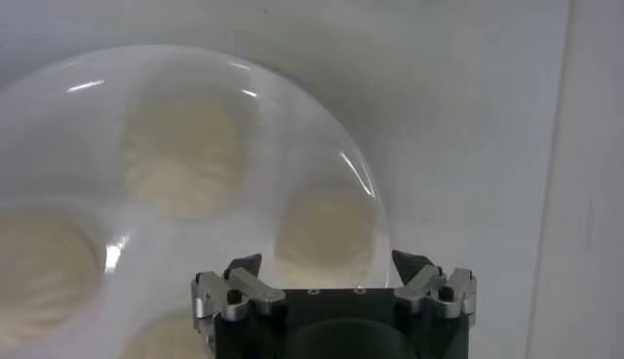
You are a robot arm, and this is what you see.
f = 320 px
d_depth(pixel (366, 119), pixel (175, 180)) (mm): 44
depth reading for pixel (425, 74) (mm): 291
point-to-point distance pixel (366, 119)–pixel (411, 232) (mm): 111
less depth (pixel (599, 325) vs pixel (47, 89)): pixel (47, 89)
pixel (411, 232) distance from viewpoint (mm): 295
